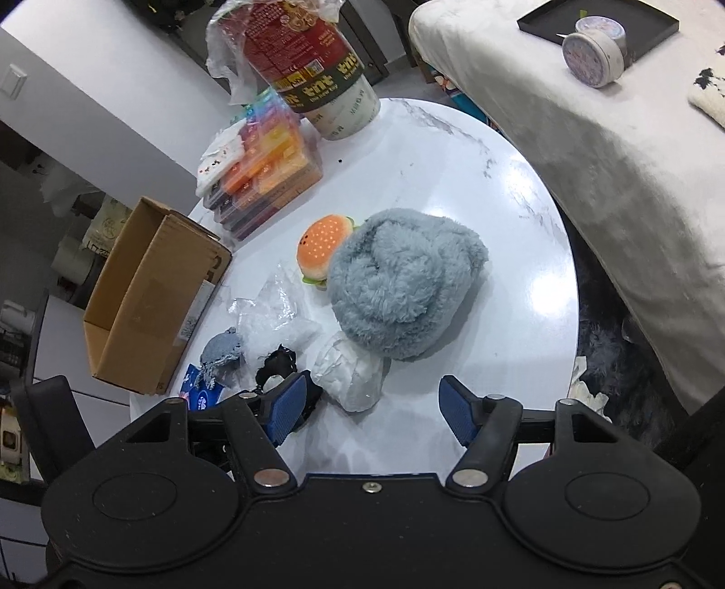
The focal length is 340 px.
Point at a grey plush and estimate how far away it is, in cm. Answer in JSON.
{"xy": [402, 286], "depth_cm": 16.9}
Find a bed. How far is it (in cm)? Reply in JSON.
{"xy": [611, 136], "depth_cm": 45.5}
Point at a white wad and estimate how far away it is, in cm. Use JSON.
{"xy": [354, 376], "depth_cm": 20.9}
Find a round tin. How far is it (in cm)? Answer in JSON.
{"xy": [592, 49], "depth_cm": 42.4}
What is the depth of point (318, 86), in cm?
29.3
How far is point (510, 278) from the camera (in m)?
0.213
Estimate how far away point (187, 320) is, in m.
0.339
